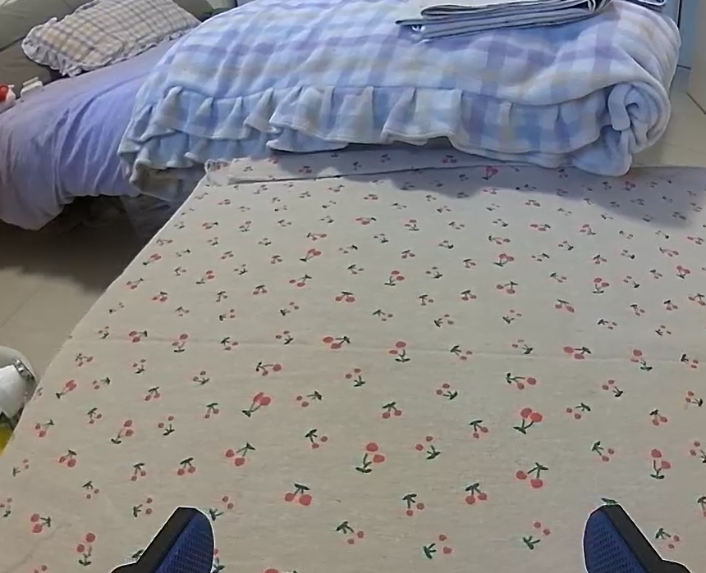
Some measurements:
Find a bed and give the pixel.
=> <397, 61>
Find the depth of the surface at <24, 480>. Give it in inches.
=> Estimated at 9.7 inches.
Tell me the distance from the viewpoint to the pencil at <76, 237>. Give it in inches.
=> I can't find the pencil in this picture.
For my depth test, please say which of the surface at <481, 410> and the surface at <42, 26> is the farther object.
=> The more distant is the surface at <42, 26>.
